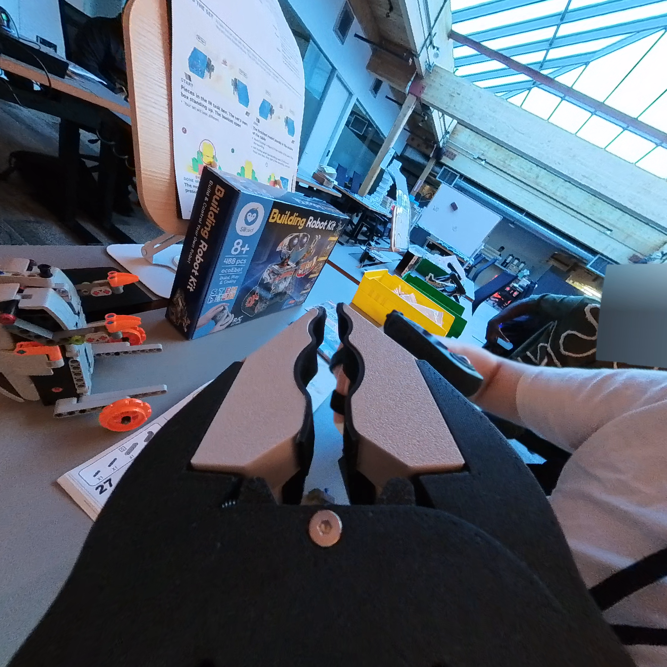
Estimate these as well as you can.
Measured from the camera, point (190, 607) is 1.6 inches away.
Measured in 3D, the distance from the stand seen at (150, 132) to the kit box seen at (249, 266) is 7.0 inches.
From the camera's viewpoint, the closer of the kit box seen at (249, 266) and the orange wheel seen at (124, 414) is the orange wheel.
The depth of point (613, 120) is 176.7 inches.
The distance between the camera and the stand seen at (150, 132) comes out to 12.3 inches.
